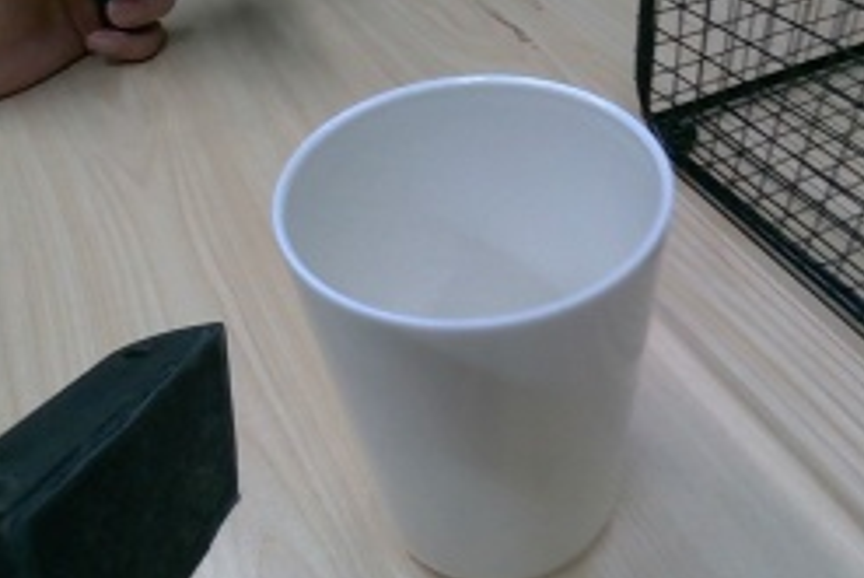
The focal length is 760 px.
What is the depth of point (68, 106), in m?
0.357
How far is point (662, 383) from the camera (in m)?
0.234
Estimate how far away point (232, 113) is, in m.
0.348
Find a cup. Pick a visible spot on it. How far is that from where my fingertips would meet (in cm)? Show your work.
Where the fingertips would meet: at (566, 341), depth ≈ 11.2 cm
Cup: at (473, 334), depth ≈ 11.4 cm
Ahead = object depth − fingertip depth = 11.4 − 11.2 = 0.2 cm
Right of the fingertips ≈ -1.4 cm
Down from the fingertips ≈ -0.1 cm
Total distance = √(ahead² + right² + down²) = √(0.2² + (-1.4)² + (-0.1)²) = 1.4 cm
